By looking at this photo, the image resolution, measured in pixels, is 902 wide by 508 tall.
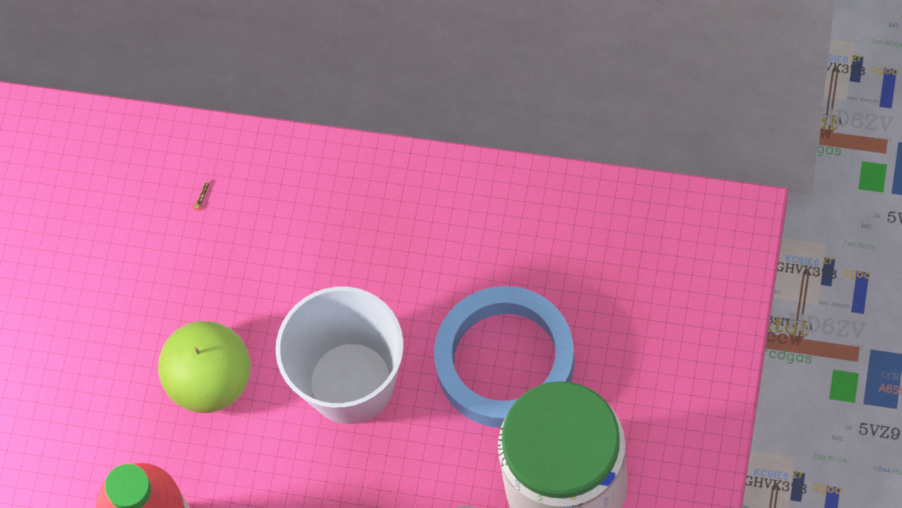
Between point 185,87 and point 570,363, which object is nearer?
point 570,363

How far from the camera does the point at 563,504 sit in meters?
1.94

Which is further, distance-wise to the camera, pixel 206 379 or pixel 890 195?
pixel 890 195

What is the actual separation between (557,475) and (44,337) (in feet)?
1.42

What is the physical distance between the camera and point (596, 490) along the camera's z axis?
194.1cm

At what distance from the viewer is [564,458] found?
1933 millimetres

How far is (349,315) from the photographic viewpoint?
206.3cm

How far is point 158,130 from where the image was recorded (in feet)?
7.15

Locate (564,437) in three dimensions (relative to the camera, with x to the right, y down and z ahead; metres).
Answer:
(0.078, 0.126, 1.938)

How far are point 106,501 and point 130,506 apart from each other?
34mm

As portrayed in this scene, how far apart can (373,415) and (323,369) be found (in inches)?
2.09

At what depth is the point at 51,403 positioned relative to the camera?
210.3 cm

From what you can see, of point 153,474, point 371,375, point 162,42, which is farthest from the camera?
point 162,42

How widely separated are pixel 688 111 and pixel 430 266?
2.441 feet

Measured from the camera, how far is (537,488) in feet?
6.33

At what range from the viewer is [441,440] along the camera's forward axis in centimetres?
207.0

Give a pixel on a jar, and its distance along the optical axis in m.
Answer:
(563,449), 1.935 m

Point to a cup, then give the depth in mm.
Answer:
(341,353), 2096 mm

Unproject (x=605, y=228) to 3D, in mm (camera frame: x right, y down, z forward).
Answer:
(116, -19, 2122)
